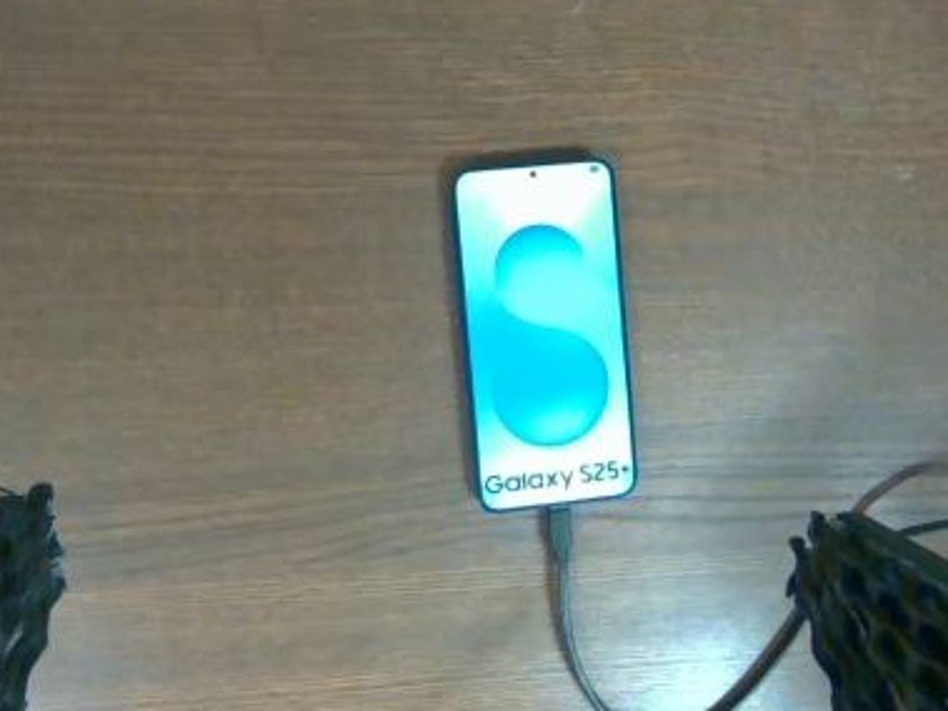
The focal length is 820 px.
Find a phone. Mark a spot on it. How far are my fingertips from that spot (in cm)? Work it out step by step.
Where the fingertips would meet: at (436, 549), depth ≈ 9.5 cm
Phone: at (534, 209), depth ≈ 37.3 cm
Ahead = object depth - fingertip depth = 37.3 - 9.5 = 27.8 cm
Right of the fingertips ≈ 4.2 cm
Down from the fingertips ≈ -5.8 cm
Distance = √(ahead² + right² + down²) = √(27.8² + 4.2² + (-5.8)²) = 28.7 cm
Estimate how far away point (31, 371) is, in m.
0.358
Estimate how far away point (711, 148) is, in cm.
39.5
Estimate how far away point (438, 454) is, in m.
0.381
